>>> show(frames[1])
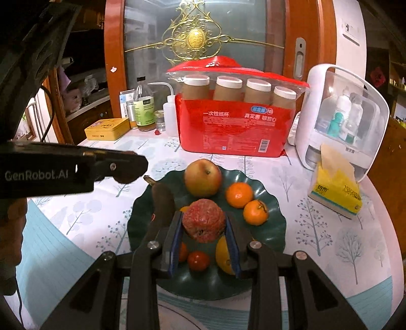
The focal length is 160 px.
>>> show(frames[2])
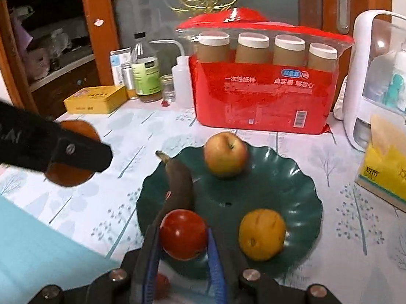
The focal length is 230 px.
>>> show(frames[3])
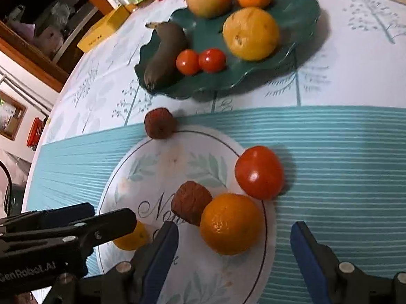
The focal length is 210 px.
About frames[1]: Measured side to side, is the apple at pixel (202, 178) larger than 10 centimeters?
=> no
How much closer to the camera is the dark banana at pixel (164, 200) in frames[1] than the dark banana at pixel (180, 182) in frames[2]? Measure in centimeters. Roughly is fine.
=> 6
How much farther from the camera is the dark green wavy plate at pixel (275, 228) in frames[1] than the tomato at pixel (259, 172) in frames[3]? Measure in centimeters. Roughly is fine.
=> 8
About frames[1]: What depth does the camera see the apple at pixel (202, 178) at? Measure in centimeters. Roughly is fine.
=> 25
